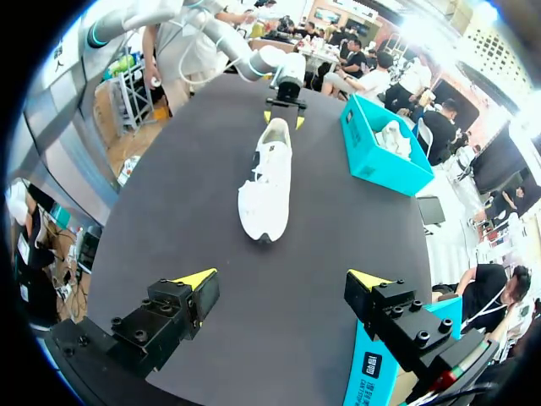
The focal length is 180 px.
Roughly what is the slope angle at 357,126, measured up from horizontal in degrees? 90°
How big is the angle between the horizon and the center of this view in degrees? 59°
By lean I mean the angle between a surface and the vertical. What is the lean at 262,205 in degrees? 73°
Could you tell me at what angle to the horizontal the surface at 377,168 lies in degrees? 90°
